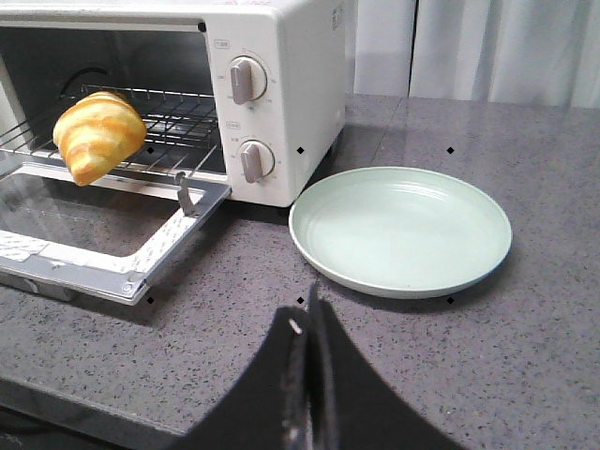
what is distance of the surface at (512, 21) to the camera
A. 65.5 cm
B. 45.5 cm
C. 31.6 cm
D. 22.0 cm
A.
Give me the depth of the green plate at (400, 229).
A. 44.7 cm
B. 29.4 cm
A.
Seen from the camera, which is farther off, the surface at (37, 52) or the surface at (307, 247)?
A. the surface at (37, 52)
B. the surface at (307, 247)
A.
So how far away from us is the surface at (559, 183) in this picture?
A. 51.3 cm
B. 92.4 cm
A.
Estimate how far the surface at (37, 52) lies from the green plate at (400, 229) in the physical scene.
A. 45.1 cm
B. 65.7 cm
A.
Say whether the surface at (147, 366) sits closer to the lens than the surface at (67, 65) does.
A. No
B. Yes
B.
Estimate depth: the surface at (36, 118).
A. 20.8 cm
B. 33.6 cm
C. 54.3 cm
C.
